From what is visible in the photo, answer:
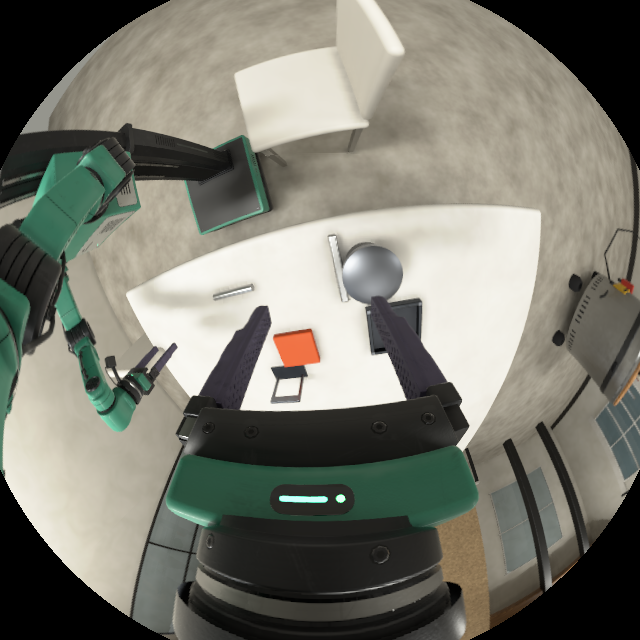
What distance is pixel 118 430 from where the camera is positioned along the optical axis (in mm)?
255

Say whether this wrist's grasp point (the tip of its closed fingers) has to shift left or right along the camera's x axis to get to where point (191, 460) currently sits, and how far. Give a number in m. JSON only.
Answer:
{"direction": "left", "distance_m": 0.037}

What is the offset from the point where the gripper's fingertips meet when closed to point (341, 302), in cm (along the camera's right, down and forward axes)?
(5.8, -4.0, 40.6)

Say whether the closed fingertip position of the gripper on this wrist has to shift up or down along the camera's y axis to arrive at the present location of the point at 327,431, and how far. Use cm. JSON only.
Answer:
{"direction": "down", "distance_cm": 3.9}

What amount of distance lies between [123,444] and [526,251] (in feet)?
10.713

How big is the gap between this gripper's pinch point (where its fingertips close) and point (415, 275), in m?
0.447

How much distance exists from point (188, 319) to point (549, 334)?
319.2 cm

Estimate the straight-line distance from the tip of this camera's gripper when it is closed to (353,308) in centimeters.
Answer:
42.4

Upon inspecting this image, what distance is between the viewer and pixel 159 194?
102.0cm

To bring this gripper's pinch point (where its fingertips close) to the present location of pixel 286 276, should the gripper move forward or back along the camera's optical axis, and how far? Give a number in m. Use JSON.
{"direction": "forward", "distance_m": 0.375}

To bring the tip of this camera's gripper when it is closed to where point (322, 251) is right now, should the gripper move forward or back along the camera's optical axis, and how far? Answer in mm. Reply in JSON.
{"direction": "forward", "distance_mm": 337}

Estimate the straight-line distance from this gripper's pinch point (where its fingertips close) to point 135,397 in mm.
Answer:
459

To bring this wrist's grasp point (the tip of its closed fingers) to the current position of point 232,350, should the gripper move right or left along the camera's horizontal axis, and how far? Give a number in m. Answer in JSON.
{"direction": "left", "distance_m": 0.049}

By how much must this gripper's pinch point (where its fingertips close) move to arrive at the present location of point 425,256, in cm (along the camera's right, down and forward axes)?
(27.4, -15.7, 32.2)

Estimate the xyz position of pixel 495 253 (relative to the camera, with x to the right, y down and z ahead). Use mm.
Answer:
(518, -196, 457)

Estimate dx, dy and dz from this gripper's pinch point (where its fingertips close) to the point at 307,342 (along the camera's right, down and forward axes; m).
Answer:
(-0.037, 0.074, 0.451)

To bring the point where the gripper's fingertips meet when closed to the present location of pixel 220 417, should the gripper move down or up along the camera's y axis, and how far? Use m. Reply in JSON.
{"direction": "down", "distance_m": 0.040}

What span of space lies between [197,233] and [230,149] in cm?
64.5

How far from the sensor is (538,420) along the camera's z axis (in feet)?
8.173

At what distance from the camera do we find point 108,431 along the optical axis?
1.159m
